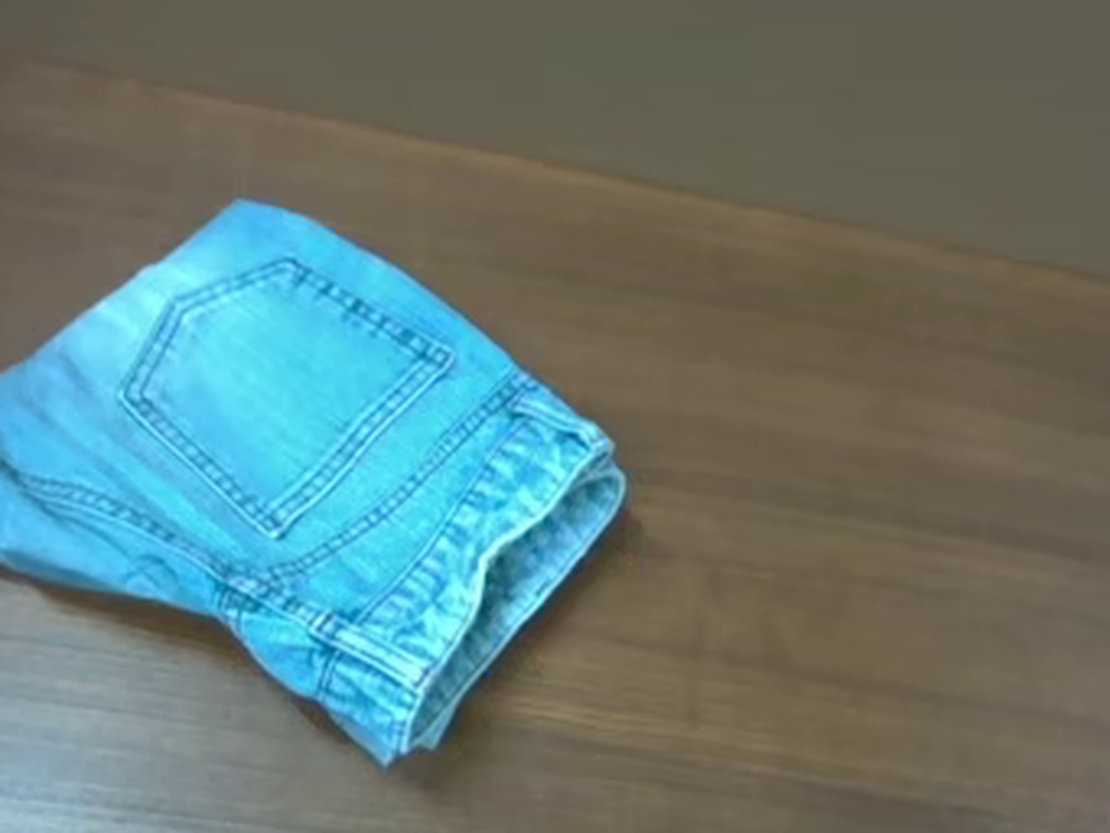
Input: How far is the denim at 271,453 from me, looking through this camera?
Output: It's roughly 0.496 meters from the lens.
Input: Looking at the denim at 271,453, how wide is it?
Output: Approximately 0.265 meters.
